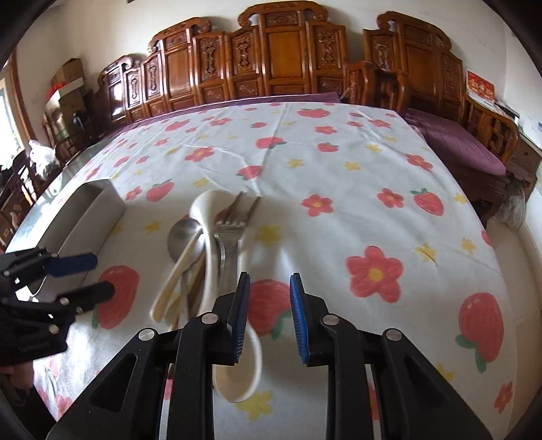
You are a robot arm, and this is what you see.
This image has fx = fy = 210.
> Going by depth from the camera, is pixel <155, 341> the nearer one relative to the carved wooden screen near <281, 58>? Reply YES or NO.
YES
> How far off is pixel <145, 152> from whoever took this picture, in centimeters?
41.4
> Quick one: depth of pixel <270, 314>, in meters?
0.152
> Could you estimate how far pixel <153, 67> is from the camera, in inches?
38.7
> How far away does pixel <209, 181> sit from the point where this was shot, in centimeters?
28.0
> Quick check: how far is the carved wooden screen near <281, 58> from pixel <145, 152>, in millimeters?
976
